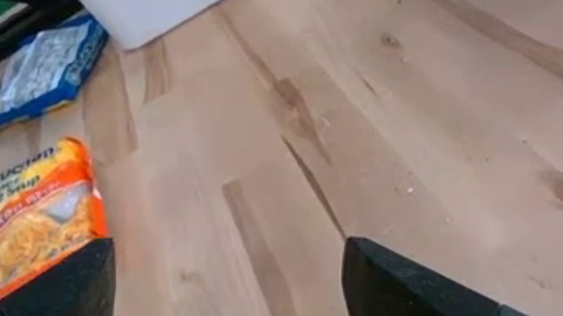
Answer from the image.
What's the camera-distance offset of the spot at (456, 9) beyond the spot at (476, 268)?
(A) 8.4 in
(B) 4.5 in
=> (B) 4.5 in
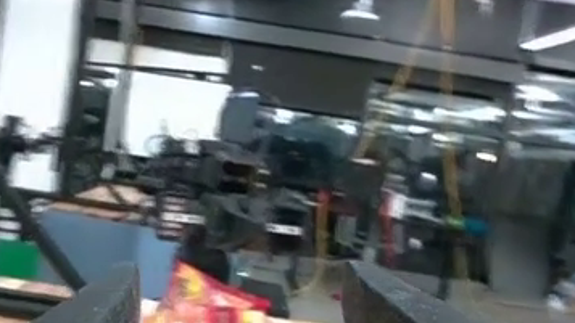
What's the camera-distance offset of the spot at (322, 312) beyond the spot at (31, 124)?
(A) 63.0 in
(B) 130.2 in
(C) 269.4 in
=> (A) 63.0 in
